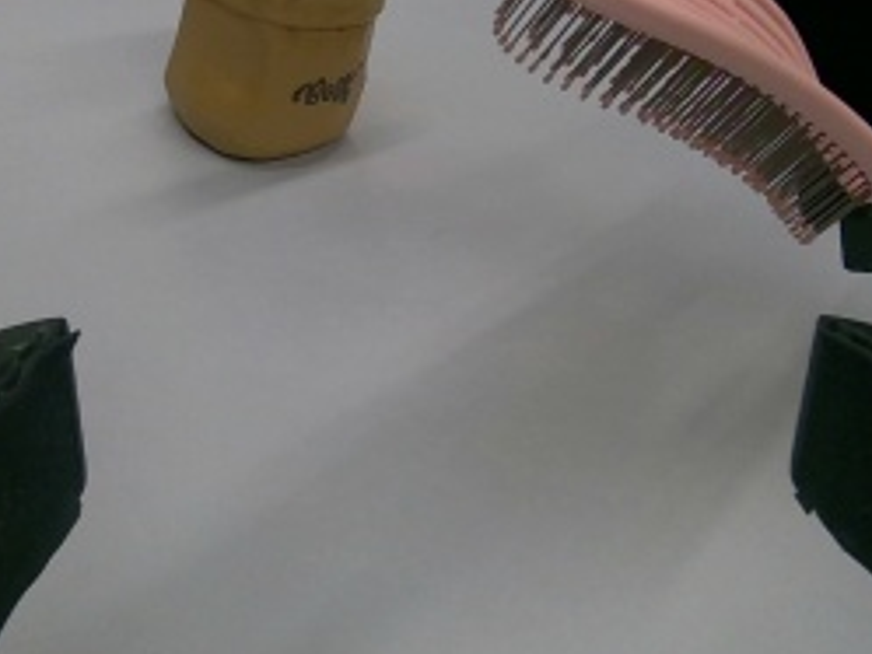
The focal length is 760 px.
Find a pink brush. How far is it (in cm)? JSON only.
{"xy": [639, 15], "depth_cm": 17.4}
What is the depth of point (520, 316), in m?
0.284
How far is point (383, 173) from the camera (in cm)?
33.8
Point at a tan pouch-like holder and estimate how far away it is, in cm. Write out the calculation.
Pixel: (267, 64)
Opposite edges: (185, 20), (366, 62)
Size in pixels = √((366 - 185)² + (62 - 20)²) = 186 px
True size ≈ 7.4 cm
Depth = focal length × true size / size in pixels = 760 × 7.4 / 186 = 30.2 cm
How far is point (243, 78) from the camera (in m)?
0.293
